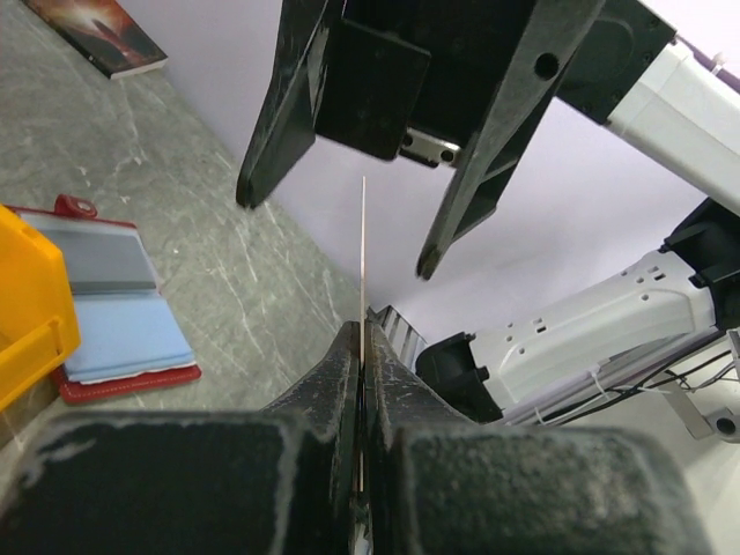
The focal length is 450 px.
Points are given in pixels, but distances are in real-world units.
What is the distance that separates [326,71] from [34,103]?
40.0cm

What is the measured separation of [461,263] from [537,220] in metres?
0.127

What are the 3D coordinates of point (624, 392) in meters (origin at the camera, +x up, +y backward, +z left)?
(-0.169, -0.677, -0.386)

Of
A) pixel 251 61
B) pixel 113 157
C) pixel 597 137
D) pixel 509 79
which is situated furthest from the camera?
pixel 251 61

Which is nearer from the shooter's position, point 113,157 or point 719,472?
point 113,157

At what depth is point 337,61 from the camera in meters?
0.161

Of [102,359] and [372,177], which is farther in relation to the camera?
[372,177]

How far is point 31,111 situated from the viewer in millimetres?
406

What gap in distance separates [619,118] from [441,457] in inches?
11.63

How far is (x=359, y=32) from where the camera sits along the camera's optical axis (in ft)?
0.508

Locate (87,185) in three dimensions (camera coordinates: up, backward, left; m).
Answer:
(0.085, -0.402, 0.253)

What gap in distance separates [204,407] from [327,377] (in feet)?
0.957

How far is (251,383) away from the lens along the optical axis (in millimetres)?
409

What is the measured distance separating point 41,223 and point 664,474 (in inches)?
15.76

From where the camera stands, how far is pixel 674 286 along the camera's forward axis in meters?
0.363

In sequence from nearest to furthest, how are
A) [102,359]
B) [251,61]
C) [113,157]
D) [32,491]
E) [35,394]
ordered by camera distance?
[32,491] → [35,394] → [102,359] → [113,157] → [251,61]

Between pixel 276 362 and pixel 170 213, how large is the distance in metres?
0.191

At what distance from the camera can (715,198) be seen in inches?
12.39

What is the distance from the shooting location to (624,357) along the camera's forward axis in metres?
0.689

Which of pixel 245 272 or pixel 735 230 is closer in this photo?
pixel 735 230

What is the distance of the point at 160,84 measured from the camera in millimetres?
620

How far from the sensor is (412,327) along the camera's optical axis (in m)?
0.761

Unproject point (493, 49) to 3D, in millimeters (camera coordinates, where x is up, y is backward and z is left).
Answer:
(80, -154, -43)
